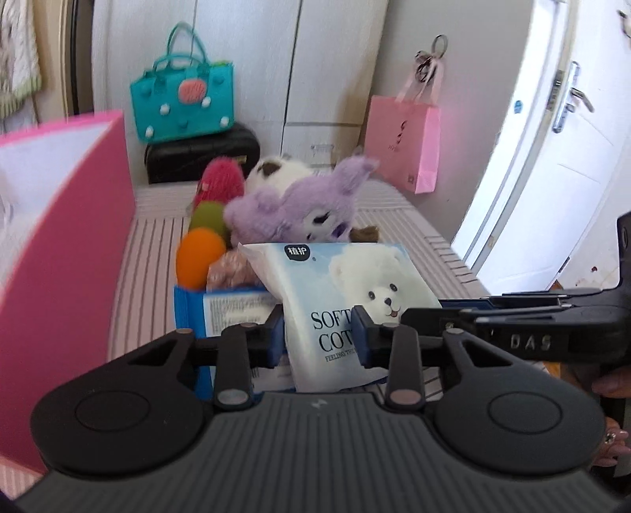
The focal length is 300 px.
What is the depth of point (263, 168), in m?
0.251
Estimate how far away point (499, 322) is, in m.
0.114
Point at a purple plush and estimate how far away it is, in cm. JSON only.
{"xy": [316, 209], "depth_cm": 20.3}
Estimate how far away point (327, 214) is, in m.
0.207
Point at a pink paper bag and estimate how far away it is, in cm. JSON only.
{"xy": [404, 129], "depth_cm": 82.6}
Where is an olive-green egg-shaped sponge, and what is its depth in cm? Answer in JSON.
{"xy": [209, 212], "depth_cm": 24.2}
